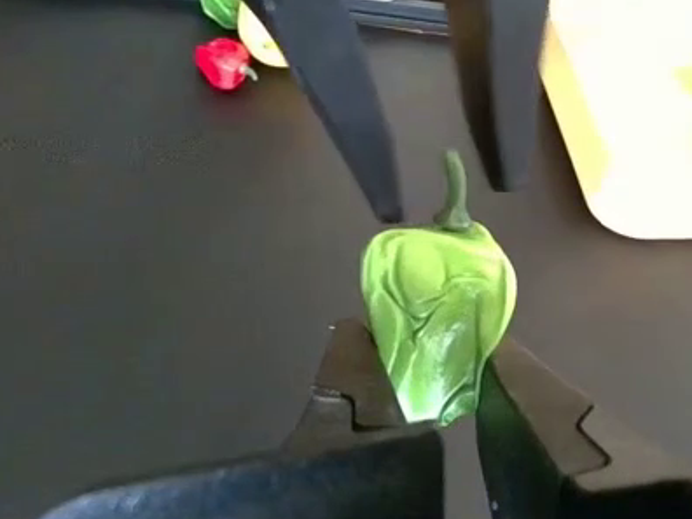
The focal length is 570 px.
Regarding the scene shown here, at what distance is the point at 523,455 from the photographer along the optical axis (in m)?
0.08

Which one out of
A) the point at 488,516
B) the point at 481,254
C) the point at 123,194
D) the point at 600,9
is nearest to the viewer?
the point at 481,254

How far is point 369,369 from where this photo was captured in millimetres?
84

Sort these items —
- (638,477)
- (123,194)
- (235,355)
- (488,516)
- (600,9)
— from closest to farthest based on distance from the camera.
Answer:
(638,477) → (488,516) → (235,355) → (123,194) → (600,9)

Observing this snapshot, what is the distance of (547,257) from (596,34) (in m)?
0.22

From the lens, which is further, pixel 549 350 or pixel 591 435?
pixel 549 350

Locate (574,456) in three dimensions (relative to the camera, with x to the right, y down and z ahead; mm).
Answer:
(28, 24, 67)

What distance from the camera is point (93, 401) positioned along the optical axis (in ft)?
0.85

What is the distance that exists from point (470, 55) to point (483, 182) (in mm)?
256

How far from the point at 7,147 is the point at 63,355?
135 mm

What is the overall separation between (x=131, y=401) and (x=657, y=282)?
11.35 inches

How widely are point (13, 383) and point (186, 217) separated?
0.366ft

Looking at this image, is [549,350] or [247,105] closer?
[549,350]

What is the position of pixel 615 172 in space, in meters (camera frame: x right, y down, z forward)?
(0.151, -0.049, 0.303)

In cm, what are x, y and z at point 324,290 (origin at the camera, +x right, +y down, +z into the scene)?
(-1.0, 1.6, 29.8)

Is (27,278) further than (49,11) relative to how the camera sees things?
No

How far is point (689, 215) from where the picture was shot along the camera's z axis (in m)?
0.31

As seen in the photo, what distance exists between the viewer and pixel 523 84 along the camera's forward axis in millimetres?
97

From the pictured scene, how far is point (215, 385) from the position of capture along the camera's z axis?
26.7cm

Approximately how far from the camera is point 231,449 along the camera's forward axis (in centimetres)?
25.1

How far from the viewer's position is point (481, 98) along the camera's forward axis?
10.2cm

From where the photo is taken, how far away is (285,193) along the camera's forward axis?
0.33 metres

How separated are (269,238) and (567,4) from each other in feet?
0.85
